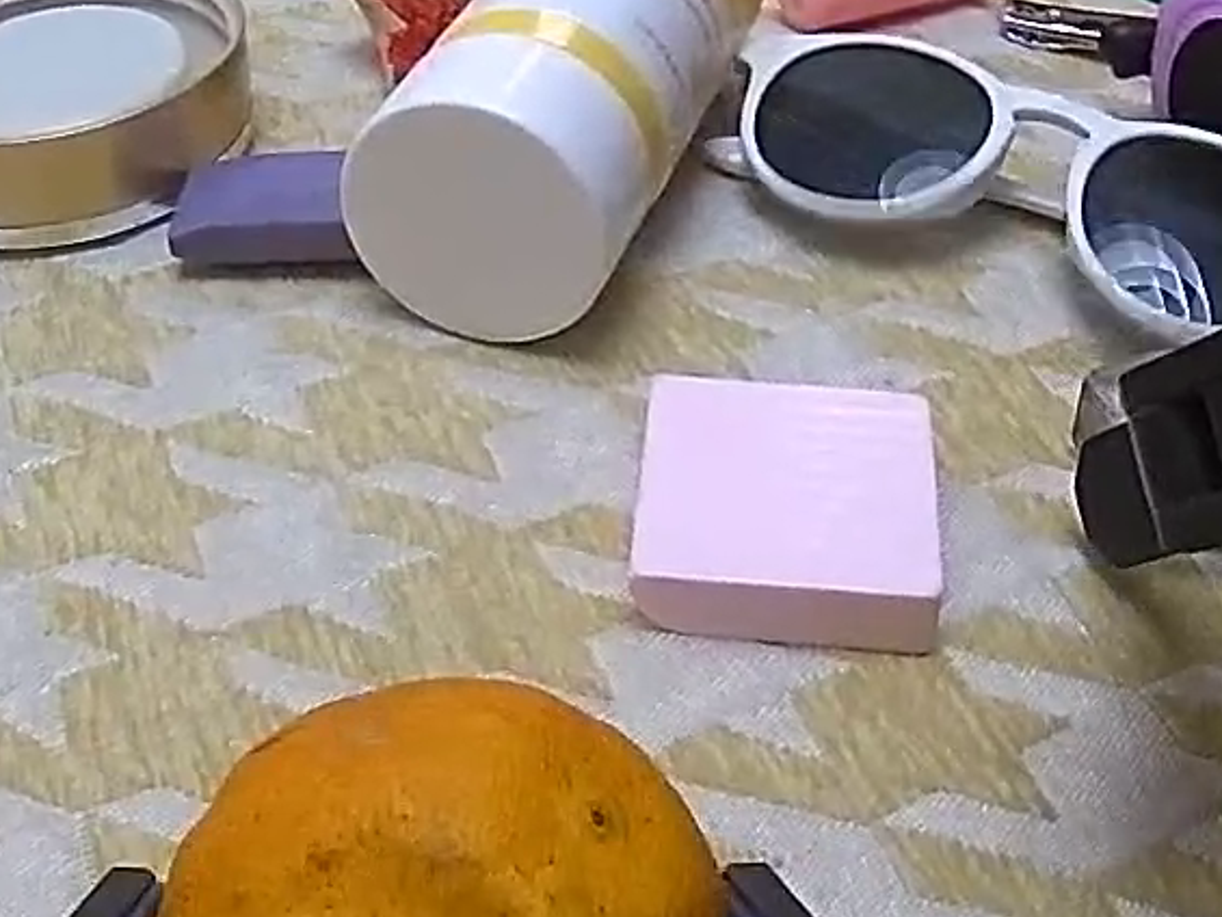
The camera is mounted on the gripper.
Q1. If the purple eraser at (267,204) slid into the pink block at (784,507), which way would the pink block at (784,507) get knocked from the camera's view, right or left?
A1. right

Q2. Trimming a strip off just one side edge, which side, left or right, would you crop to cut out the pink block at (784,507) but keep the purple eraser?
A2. right

